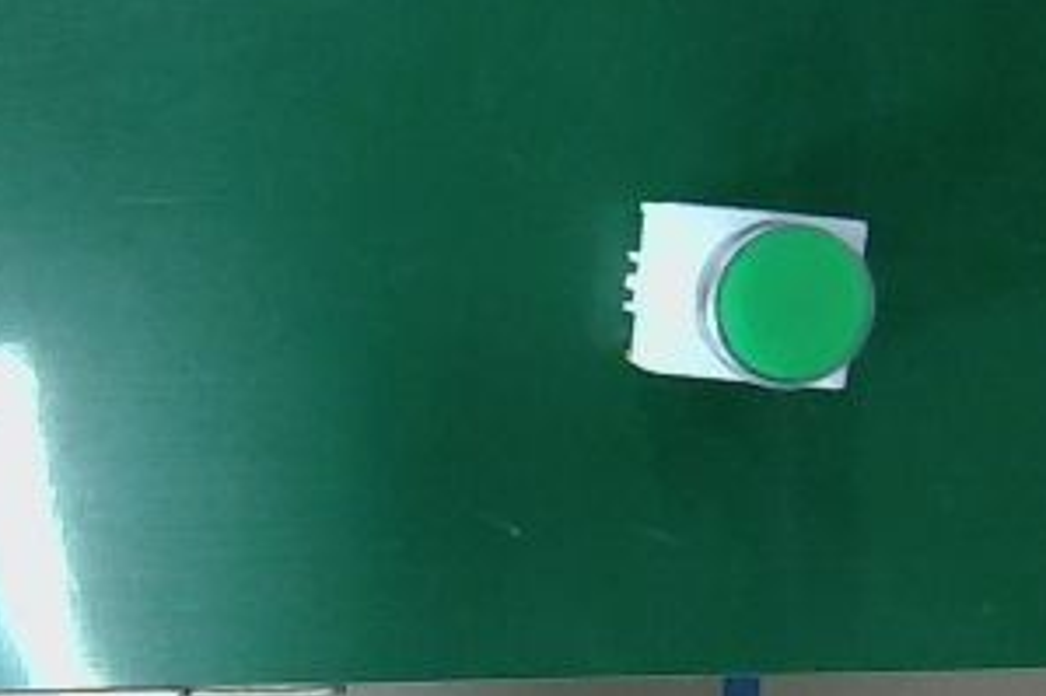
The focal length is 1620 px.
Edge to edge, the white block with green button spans 0.033 m.
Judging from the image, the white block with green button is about 0.049 m long.
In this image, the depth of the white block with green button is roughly 0.297 m.
